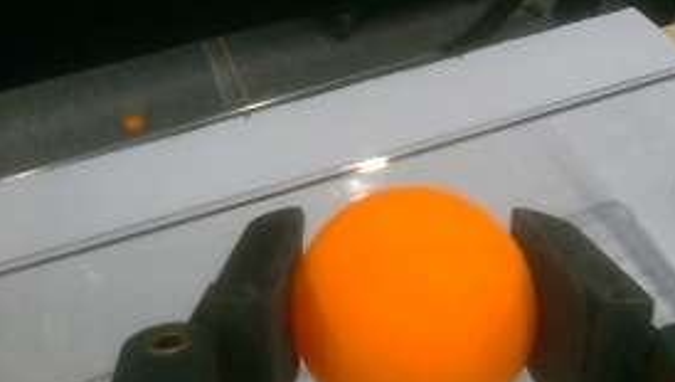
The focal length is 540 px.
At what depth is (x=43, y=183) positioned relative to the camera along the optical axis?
259mm

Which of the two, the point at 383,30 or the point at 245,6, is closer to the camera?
the point at 245,6

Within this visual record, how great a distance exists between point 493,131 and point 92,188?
18.7 cm

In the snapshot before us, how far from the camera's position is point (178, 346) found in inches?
2.69

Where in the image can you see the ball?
(410, 309)

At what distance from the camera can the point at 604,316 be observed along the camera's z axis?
2.64 inches

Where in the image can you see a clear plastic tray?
[626,166]

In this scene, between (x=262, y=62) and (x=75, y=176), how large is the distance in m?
1.136

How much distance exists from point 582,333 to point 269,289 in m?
0.042

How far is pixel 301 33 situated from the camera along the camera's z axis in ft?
4.665

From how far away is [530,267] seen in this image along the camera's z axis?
8.6cm

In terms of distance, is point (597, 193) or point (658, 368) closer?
point (658, 368)

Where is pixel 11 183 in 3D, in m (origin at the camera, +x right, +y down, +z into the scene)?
(-0.154, -0.003, 0.259)

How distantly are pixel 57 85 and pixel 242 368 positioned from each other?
4.720 feet

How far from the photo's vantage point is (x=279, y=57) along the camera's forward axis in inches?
53.74

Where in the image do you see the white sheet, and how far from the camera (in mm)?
(84,215), 247 mm

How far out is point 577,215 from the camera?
231mm

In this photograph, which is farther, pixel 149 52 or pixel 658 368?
pixel 149 52

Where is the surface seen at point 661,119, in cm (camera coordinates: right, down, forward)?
(12.0, -2.6, 19.3)

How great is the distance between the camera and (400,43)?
1.398 meters
